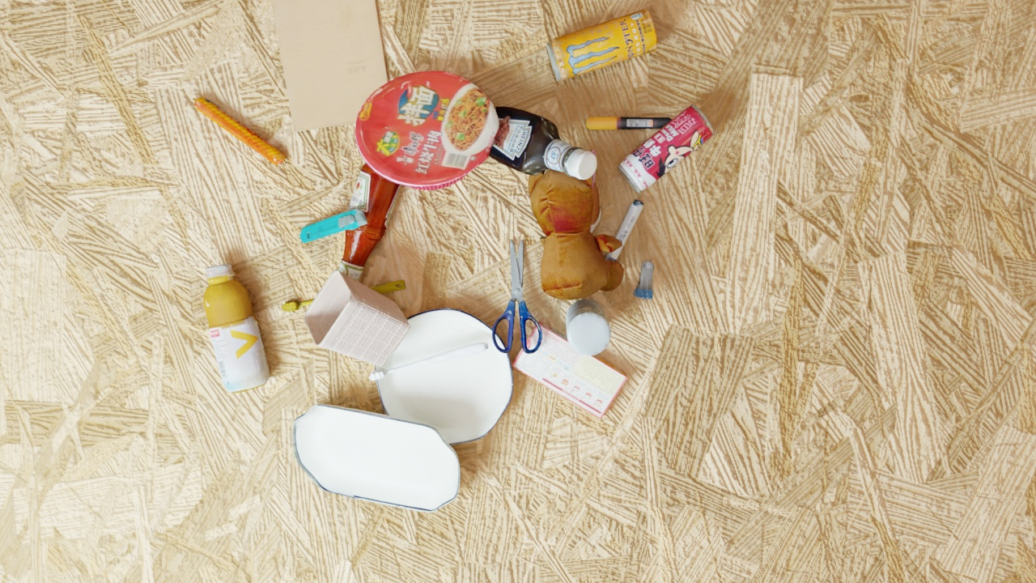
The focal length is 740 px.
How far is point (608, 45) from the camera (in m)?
0.999
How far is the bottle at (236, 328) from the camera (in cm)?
110.3
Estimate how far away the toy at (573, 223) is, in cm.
103.4
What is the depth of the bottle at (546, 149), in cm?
100.0
